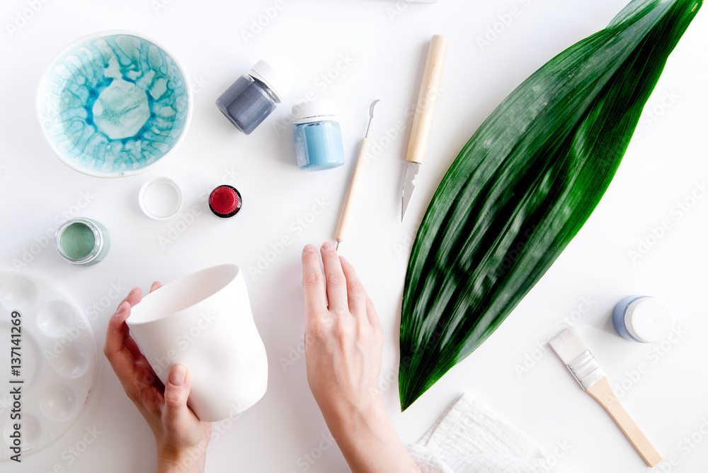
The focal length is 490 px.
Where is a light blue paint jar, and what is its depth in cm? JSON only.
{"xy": [317, 136], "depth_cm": 47.9}
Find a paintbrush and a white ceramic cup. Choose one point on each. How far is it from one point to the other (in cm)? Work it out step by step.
Paintbrush: at (601, 389), depth ≈ 53.0 cm
White ceramic cup: at (204, 340), depth ≈ 38.1 cm
Offset in the image plane ≈ 39.2 cm
Depth offset = 53.0 - 38.1 = 14.9 cm
Total distance = sqrt(offset in the image plane^2 + depth offset^2) = sqrt(39.2^2 + 14.9^2) = 41.9 cm
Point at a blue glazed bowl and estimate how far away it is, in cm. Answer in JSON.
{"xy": [115, 105], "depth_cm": 46.4}
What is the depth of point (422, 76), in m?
0.520
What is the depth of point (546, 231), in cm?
50.1
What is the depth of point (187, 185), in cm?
50.7
